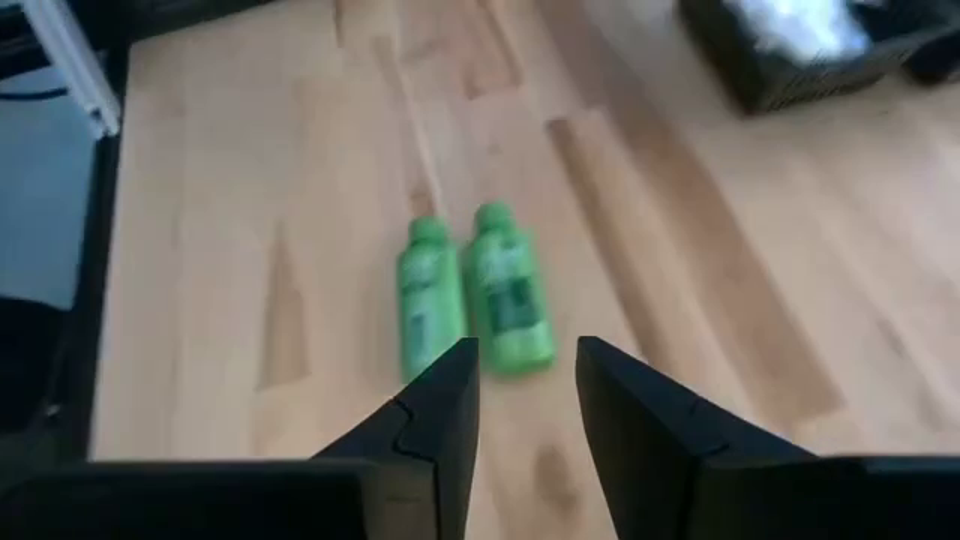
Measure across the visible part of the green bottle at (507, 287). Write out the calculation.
True size ≈ 3.9 cm
Edge pixels: (472, 295), (541, 281)
Size in pixels = √((541 - 472)² + (295 - 281)²) = 70 px
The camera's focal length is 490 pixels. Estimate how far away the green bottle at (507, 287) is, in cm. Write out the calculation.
Distance from the camera = focal length · true size / size in pixels = 490 · 3.9 / 70 = 27.3 cm
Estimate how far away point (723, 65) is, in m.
0.327
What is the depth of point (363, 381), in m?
0.276
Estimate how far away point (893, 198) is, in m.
0.288
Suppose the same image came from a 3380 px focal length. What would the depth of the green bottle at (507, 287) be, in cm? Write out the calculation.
Distance from the camera = focal length · true size / size in pixels = 3380 · 3.9 / 70 = 188.3 cm
